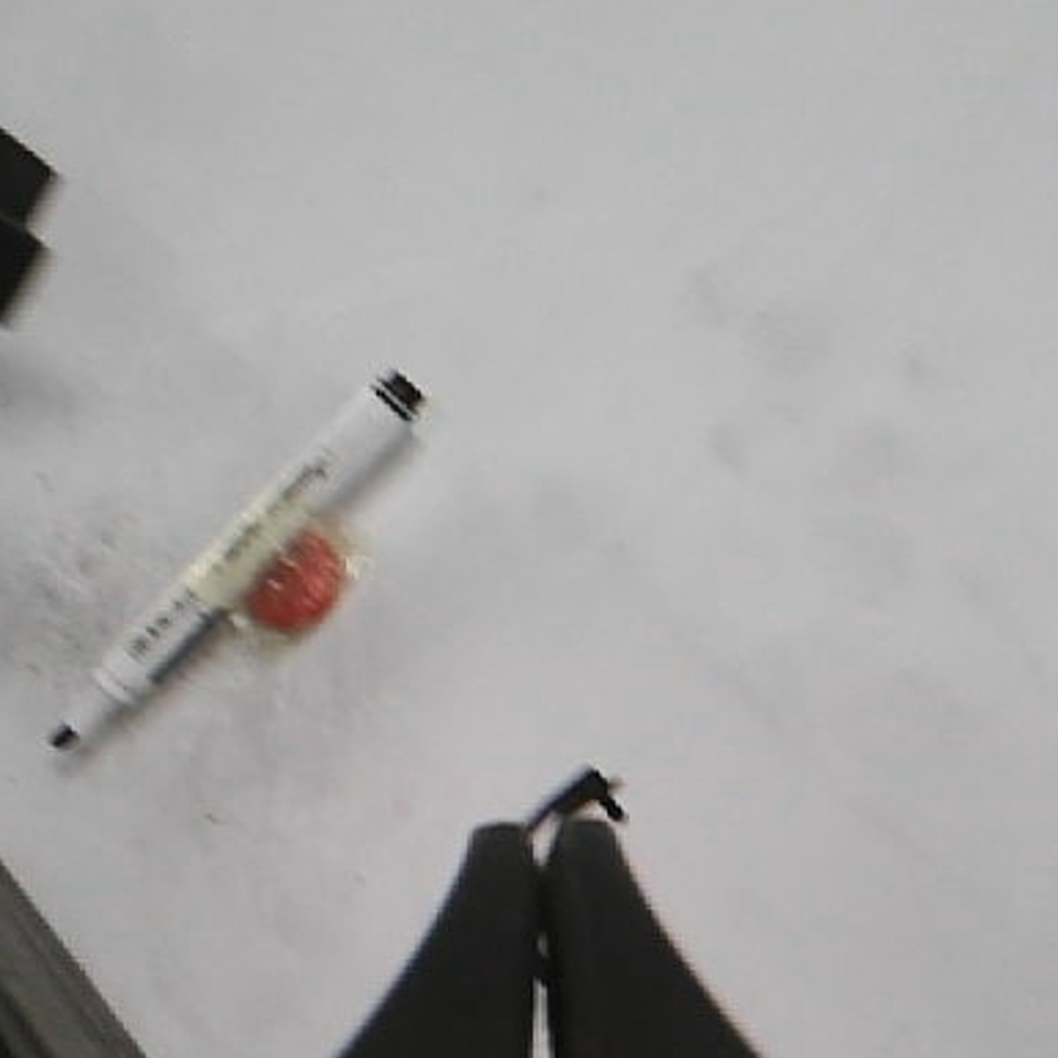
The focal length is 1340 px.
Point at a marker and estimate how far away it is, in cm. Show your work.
Pixel: (372, 427)
Edge pixels: (54, 746), (413, 387)
Apparent size = √((413 - 54)² + (746 - 387)²) = 508 px
Actual size ≈ 14.7 cm
Distance = focal length · actual size / apparent size = 1340 · 14.7 / 508 = 38.8 cm
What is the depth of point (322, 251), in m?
0.430
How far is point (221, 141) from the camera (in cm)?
46.2
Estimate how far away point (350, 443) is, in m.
0.398
